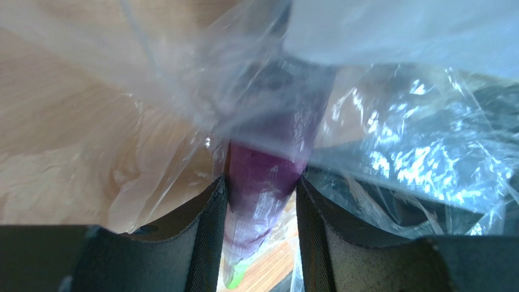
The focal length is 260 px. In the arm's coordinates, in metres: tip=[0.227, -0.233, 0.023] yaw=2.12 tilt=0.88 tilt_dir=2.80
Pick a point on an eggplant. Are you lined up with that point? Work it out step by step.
Eggplant: pixel (268, 167)
Going straight down, the gripper lands at: (261, 182)
Gap right in the picture ≈ -0.008 m, ignoring height (the point only appears right of the landing spot because of the viewpoint)
Gap up in the picture ≈ 0.016 m
Picture right, in the arm's axes = (cos(yaw), sin(yaw)) = (cos(2.12), sin(2.12)) = (-0.522, 0.853)
Picture up, in the arm's axes = (-sin(yaw), cos(yaw)) = (-0.853, -0.522)
Move = gap right * picture right + gap up * picture up = -0.008 * (-0.522, 0.853) + 0.016 * (-0.853, -0.522) = (-0.009, -0.015) m
Goal = tip + move = (0.227, -0.233) + (-0.009, -0.015) = (0.218, -0.248) m
Distance to move = sqrt((-0.009)^2 + (-0.015)^2) = 0.017 m
Lined up (within 0.02 m)? 0.017 < 0.02, so yes
